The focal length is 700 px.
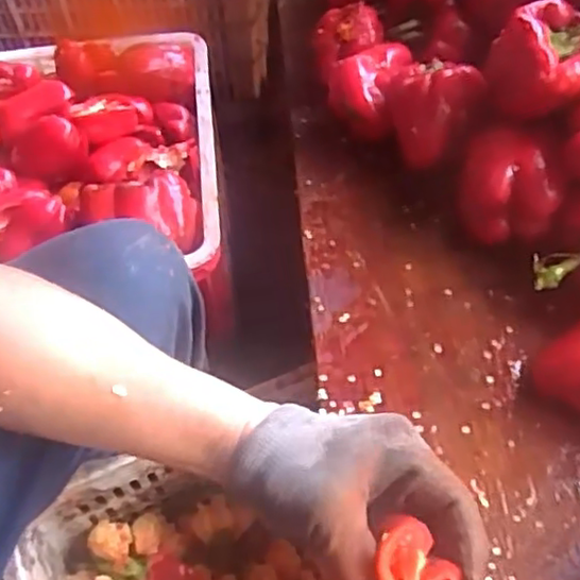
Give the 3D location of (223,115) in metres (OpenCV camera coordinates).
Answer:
(-0.114, -0.294, 1.148)

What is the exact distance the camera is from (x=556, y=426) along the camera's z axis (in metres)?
0.524

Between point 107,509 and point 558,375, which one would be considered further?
point 107,509

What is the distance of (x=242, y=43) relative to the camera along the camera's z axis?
41.93 inches

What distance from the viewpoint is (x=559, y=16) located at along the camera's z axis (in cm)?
54.1

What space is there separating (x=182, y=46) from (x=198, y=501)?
53.0cm

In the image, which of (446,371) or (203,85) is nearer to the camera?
(446,371)

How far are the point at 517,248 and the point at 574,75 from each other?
0.142 metres

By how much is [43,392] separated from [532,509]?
329 mm

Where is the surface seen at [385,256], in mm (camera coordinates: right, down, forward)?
(79, -30, 608)

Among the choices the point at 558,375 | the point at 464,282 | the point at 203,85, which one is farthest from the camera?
the point at 203,85

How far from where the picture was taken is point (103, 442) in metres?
0.396

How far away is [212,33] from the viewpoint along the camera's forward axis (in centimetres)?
105.3

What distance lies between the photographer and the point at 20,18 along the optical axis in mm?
1039

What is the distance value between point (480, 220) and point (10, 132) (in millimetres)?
502

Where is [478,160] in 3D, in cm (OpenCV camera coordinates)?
(15.1, -10.6, 57.4)

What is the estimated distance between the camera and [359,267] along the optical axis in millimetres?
601

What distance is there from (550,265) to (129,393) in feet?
1.108

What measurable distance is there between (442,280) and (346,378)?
0.120 meters

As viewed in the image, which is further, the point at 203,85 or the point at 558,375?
the point at 203,85

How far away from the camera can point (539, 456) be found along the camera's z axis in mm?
512

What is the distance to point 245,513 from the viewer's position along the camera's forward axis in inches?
27.81

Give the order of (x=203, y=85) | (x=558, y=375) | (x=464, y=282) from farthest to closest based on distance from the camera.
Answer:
(x=203, y=85), (x=464, y=282), (x=558, y=375)
